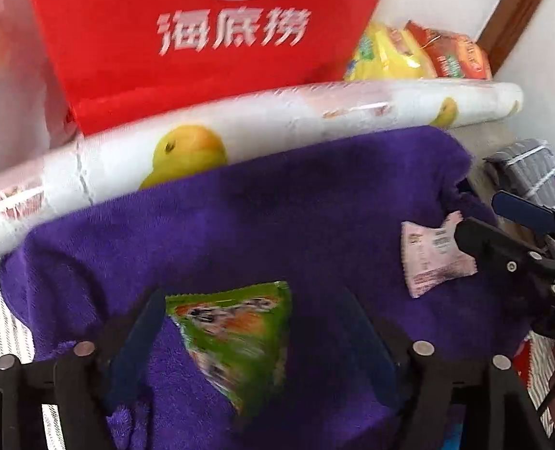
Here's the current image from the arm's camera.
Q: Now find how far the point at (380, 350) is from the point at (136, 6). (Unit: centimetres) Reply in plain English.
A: A straight line from the point at (136, 6) to the point at (380, 350) would be 18.0 cm long.
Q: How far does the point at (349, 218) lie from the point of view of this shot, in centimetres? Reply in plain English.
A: Looking through the camera, the point at (349, 218) is about 20.8 cm away.
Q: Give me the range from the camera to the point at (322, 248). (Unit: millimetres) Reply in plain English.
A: From the viewpoint of this photo, the point at (322, 248) is 196 mm away.
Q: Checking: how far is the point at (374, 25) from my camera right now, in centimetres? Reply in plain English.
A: From the viewpoint of this photo, the point at (374, 25) is 26.3 cm away.
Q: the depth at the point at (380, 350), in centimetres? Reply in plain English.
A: The point at (380, 350) appears at a camera distance of 7.2 cm.
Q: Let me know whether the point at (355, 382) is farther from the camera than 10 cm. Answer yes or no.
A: Yes
